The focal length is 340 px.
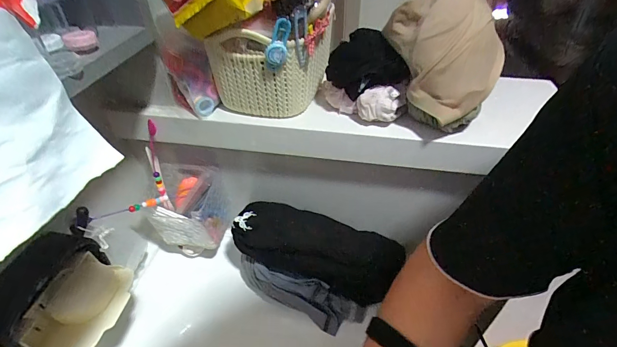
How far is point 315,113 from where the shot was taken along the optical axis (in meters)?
0.446

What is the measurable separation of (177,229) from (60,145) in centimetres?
35.0

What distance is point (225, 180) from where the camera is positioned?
52.9cm

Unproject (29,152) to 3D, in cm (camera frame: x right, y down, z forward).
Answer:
(-13.3, -1.0, 16.2)

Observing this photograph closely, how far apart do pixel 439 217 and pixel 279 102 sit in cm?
28.5

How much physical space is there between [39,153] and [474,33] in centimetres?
37.6

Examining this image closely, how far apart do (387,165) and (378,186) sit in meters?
0.051

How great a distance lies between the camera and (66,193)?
17.5 cm

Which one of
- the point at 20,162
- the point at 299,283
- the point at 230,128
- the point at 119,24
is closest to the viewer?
the point at 20,162

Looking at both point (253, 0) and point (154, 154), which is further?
point (154, 154)

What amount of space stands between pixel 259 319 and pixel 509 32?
52.9 cm

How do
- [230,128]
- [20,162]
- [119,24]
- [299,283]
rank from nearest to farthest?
[20,162], [119,24], [230,128], [299,283]

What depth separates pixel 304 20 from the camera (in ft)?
1.175

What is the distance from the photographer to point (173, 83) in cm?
43.7

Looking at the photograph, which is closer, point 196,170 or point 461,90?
point 461,90

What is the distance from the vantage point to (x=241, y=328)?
0.495 metres

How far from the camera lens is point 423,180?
0.461 meters

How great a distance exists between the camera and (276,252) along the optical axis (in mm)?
488

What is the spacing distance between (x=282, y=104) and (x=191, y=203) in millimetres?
218

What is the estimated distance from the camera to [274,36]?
36.3cm

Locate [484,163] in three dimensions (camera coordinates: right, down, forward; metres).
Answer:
(0.207, -0.011, 0.402)

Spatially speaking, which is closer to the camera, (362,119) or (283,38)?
(283,38)

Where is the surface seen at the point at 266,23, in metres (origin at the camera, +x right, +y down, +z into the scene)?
(-0.044, -0.157, 0.356)
